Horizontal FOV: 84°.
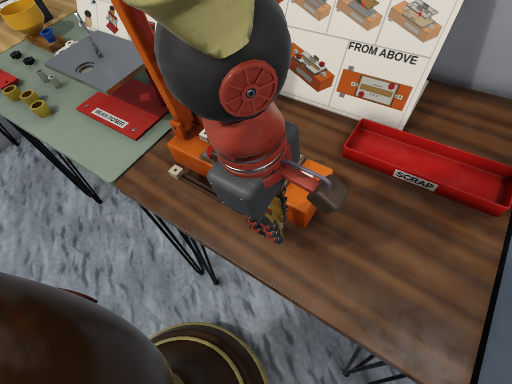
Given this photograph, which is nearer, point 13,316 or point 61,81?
point 13,316

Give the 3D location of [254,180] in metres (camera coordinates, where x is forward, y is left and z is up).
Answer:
(0.245, 0.001, 0.010)

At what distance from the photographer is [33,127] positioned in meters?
0.709

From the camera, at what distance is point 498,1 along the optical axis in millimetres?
505

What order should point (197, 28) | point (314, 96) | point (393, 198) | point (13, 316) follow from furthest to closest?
point (314, 96)
point (393, 198)
point (13, 316)
point (197, 28)

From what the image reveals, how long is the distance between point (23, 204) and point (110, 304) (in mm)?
842

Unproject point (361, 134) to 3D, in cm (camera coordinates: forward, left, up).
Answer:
(58.0, -21.6, 11.8)

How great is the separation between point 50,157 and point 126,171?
922mm

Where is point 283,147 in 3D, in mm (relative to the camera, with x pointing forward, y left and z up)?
(239, -23, 38)

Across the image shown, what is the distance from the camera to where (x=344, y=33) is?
1.835 ft

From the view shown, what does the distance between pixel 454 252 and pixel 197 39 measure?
477 mm

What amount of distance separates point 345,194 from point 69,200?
167.5 cm

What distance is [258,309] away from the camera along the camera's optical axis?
1.117 metres

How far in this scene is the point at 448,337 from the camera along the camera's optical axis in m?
0.374

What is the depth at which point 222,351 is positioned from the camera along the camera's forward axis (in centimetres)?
85.7

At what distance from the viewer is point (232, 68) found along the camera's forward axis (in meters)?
0.143

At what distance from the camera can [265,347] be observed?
104.2 cm

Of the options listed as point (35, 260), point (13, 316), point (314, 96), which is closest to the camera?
point (13, 316)

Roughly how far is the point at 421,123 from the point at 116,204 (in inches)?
55.22

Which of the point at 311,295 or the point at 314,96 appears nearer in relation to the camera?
the point at 311,295

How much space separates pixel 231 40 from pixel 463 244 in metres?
0.477

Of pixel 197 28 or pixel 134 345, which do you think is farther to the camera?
pixel 134 345

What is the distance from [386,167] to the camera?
0.510 m
